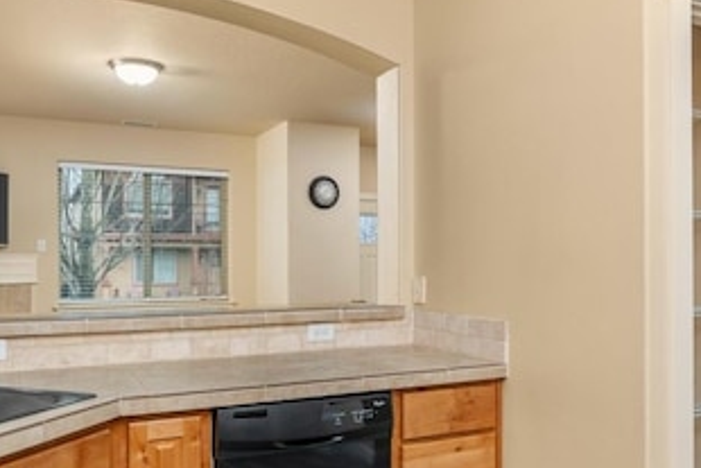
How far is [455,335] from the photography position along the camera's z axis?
8.65 ft

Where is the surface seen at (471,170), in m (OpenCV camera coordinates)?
(0.46, -0.23, 2.55)

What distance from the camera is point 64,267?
274 inches

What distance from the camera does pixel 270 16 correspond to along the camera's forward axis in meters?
2.71

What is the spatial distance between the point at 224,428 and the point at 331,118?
514cm

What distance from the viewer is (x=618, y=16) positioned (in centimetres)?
195

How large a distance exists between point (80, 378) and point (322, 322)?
0.99 metres

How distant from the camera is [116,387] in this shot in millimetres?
1932

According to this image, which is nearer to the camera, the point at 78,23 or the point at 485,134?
the point at 485,134

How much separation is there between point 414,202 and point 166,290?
515cm

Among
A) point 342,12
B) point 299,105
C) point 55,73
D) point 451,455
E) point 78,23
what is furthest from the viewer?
point 299,105

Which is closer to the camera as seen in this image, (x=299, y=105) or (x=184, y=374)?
(x=184, y=374)

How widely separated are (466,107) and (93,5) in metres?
2.36

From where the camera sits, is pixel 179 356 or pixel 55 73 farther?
pixel 55 73

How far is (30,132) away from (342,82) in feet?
11.1

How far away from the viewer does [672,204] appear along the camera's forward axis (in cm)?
186

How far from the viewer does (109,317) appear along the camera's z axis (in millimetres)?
2382

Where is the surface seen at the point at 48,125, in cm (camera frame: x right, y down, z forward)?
(-300, -106, 682)

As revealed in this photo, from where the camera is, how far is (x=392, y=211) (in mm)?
2955

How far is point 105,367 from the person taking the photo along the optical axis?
2333mm

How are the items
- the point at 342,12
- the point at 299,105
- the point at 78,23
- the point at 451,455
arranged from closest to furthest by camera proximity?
the point at 451,455, the point at 342,12, the point at 78,23, the point at 299,105

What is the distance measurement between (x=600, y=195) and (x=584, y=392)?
1.97ft

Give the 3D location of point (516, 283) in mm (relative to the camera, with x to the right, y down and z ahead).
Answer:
(578, 177, 2324)
